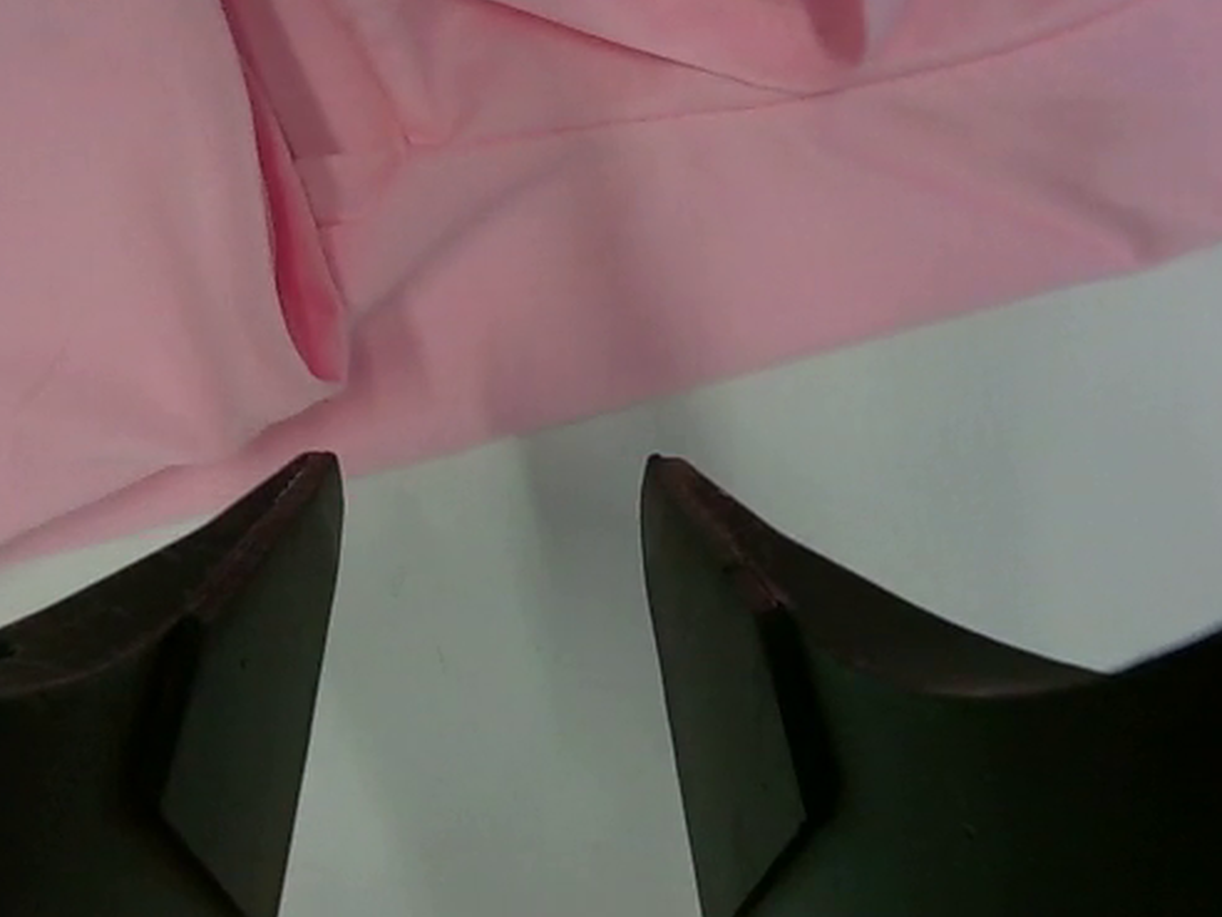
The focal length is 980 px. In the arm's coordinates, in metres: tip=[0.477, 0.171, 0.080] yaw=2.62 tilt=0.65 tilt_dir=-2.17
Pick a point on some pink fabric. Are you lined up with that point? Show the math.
Pink fabric: pixel (194, 110)
Spot straight below the gripper: (474, 355)
Offset right in the image ≈ -0.053 m
Offset up in the image ≈ 0.055 m
Image right, in the arm's axes = (cos(yaw), sin(yaw)) = (cos(2.62), sin(2.62)) = (-0.867, 0.498)
Image up, in the arm's axes = (-sin(yaw), cos(yaw)) = (-0.498, -0.867)
Move = offset right × image right + offset up × image up = -0.053 × (-0.867, 0.498) + 0.055 × (-0.498, -0.867) = (0.019, -0.074) m
Goal = tip + move = (0.477, 0.171) + (0.019, -0.074) = (0.496, 0.097) m
Distance to move = √(0.019² + (-0.074)²) = 0.076 m
Lined up (within 0.02 m)? 0.076 ≥ 0.02, so no
